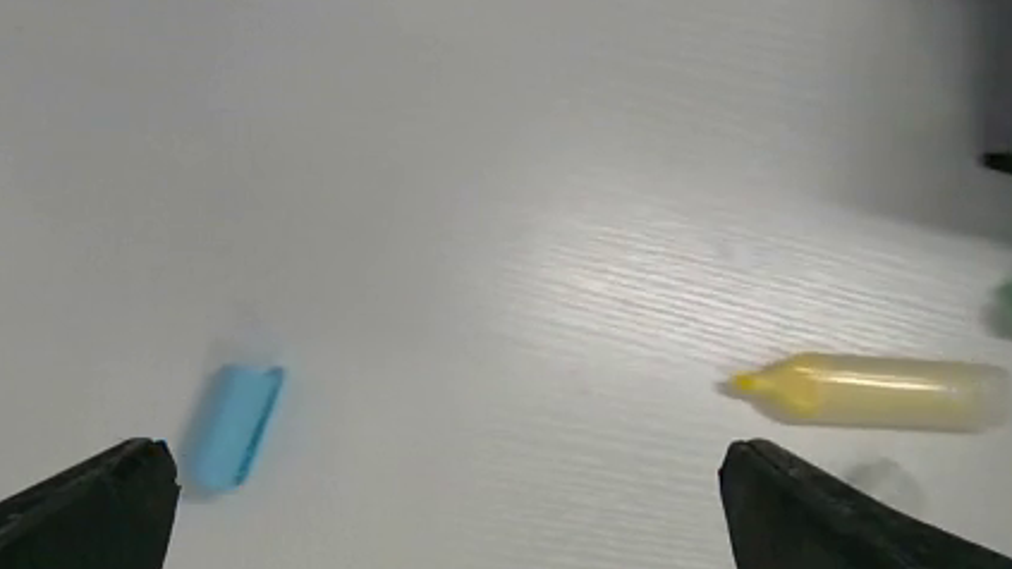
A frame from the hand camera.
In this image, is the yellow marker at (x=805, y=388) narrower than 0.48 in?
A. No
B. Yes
A.
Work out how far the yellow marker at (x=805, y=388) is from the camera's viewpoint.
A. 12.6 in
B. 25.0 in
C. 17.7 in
A.
